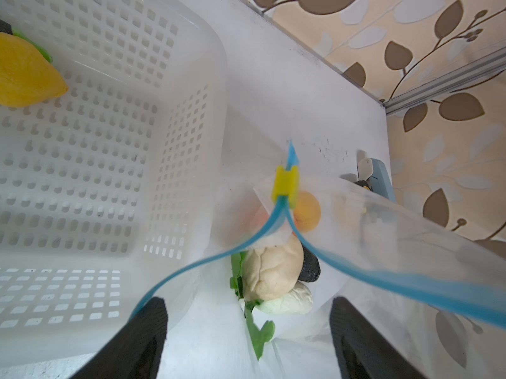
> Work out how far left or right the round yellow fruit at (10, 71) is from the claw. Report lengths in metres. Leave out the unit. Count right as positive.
-0.191
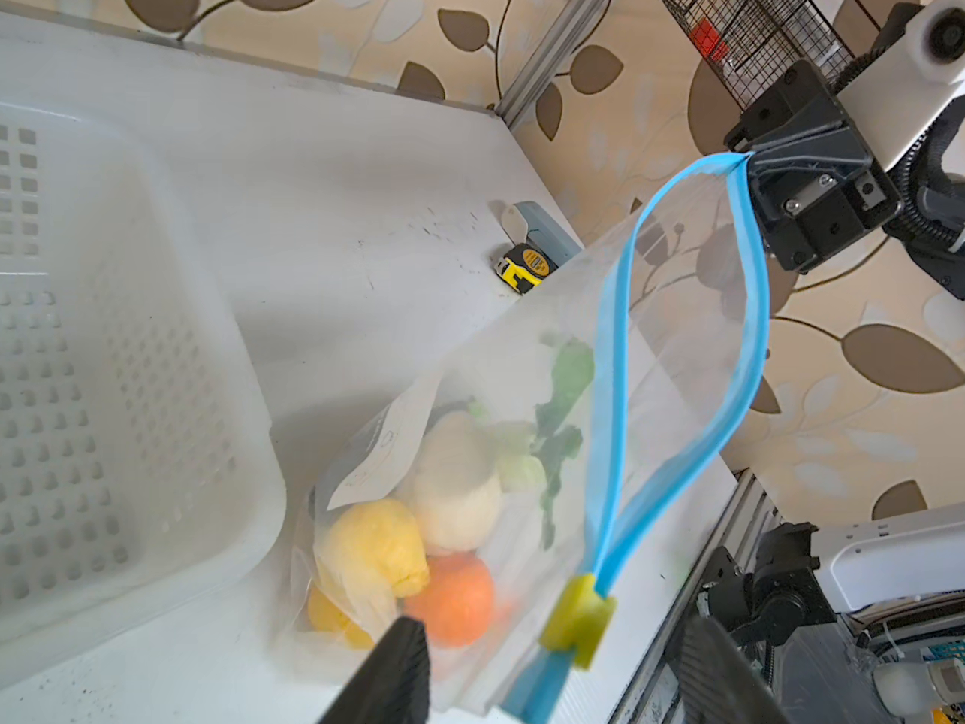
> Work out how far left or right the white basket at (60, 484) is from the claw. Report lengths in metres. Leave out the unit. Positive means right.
-0.268
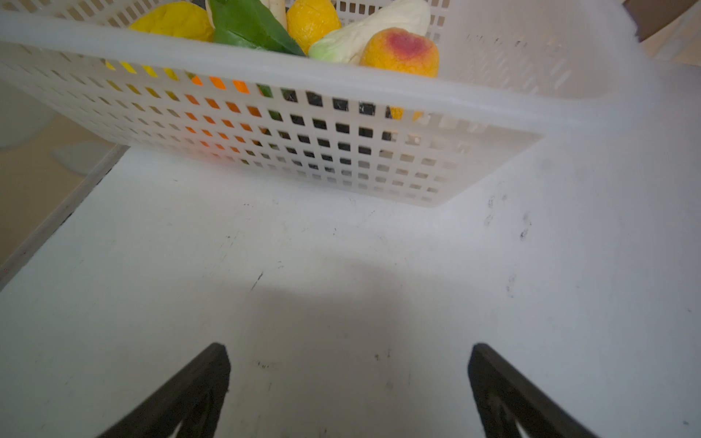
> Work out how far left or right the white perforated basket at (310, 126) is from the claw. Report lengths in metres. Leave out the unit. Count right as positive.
-0.018
